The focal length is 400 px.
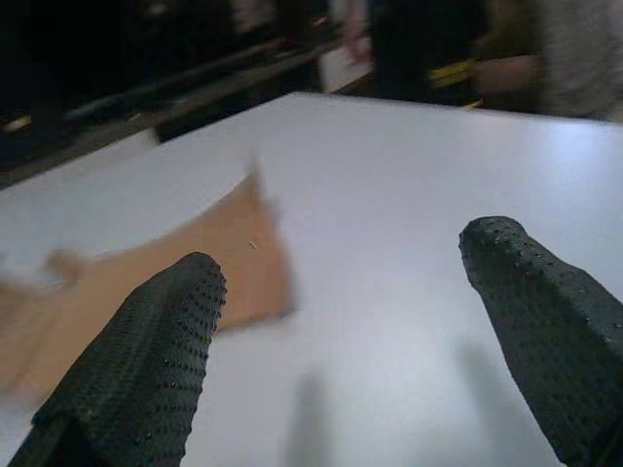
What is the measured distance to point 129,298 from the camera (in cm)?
7.4

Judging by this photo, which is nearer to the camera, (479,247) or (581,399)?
(581,399)

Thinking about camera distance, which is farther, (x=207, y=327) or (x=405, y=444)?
(x=405, y=444)

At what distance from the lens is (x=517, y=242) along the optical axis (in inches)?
3.14

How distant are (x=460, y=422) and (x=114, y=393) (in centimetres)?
13.6

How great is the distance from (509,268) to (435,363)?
113 mm

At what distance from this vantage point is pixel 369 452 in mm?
150

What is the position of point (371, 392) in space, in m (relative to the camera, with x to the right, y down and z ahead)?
(0.025, 0.069, 0.172)

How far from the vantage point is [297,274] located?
260mm

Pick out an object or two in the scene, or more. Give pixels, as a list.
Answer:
- brown paper (225, 258)

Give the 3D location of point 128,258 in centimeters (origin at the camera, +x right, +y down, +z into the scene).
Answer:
(-15.5, 2.1, 32.7)

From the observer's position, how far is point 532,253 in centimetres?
7.5

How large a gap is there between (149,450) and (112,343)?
0.057 ft

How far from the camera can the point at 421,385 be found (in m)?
0.169

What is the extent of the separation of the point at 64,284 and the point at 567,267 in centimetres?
34.5

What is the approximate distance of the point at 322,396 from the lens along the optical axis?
17.6 cm

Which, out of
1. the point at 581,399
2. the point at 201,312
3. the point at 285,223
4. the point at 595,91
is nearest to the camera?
the point at 581,399

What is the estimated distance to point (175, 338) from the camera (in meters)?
0.070
